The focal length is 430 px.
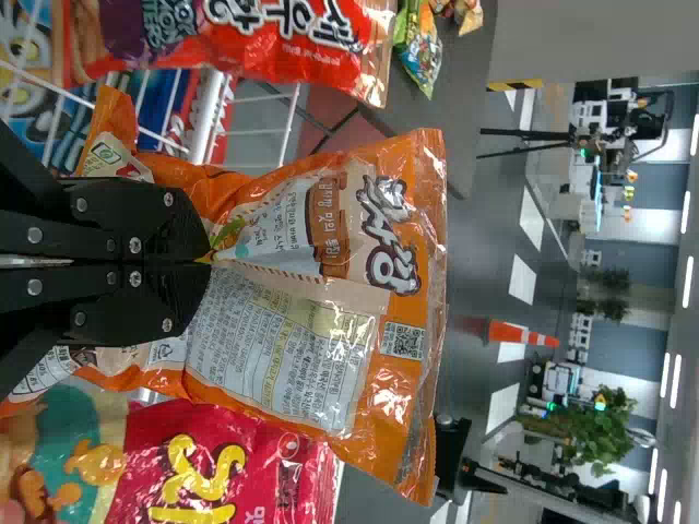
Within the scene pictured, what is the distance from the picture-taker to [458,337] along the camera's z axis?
389.9 centimetres

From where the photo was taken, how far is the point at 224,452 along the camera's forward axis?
0.244 m

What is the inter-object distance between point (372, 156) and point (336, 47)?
0.109m

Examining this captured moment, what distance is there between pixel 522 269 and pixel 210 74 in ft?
17.849

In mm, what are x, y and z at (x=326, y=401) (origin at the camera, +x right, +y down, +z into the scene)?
(-11, 53, 160)

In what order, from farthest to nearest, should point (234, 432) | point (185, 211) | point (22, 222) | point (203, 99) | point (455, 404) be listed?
point (455, 404) → point (203, 99) → point (234, 432) → point (185, 211) → point (22, 222)

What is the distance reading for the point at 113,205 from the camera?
0.402 feet

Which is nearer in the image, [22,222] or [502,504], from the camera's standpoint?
[22,222]

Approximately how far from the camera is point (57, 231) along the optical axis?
0.102 meters

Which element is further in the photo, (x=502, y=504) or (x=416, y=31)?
(x=502, y=504)

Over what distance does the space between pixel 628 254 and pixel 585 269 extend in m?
0.655

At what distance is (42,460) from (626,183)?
25.589 ft

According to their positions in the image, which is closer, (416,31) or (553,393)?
(416,31)

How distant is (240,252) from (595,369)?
7.656 m

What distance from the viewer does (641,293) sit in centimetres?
633.1

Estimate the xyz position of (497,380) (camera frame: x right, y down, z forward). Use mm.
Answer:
(1673, 1419, 5017)

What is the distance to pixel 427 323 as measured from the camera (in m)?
0.174

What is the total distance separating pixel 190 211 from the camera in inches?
6.33

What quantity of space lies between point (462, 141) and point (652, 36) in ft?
3.062

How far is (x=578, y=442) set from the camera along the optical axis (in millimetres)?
6020

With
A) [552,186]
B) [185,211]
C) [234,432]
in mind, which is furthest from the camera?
[552,186]

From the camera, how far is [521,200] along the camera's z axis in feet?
16.248

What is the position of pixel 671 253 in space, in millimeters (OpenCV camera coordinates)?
(4534, -81, 6102)
